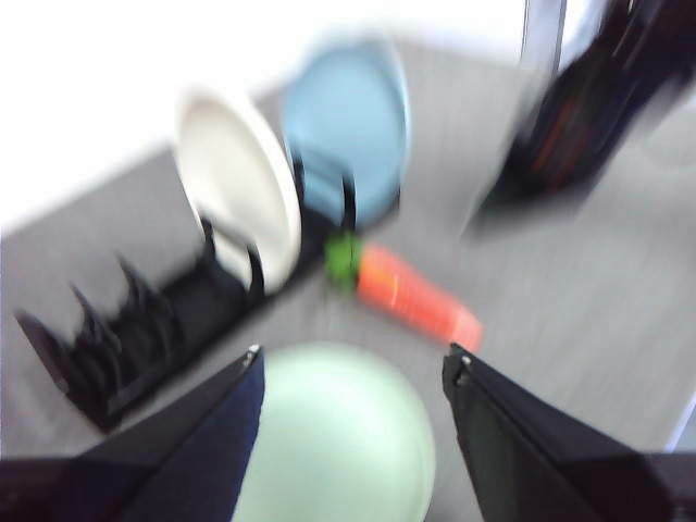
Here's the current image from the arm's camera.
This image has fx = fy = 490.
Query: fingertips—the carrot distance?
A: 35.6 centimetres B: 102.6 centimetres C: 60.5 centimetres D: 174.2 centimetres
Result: A
